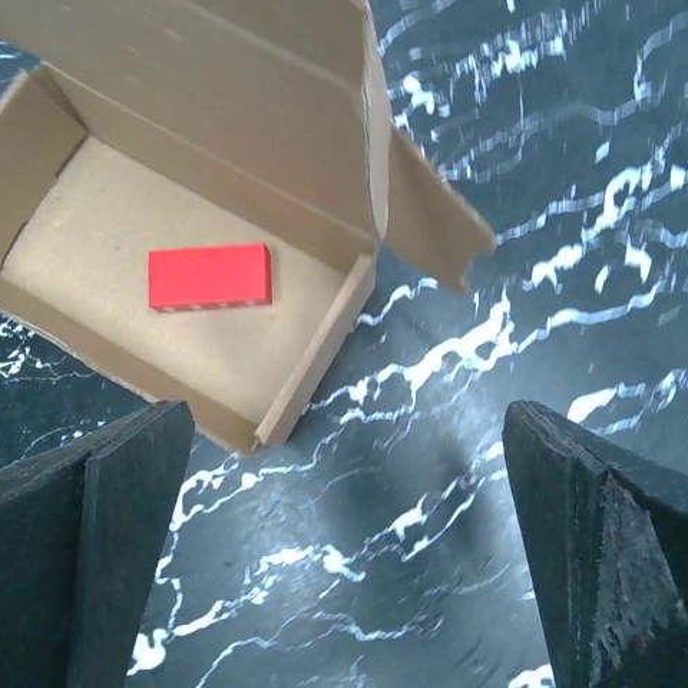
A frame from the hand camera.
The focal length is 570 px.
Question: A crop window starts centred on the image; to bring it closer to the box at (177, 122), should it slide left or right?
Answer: left

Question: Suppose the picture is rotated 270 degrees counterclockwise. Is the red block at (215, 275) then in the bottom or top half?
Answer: top

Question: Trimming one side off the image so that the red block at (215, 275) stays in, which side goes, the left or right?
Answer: right

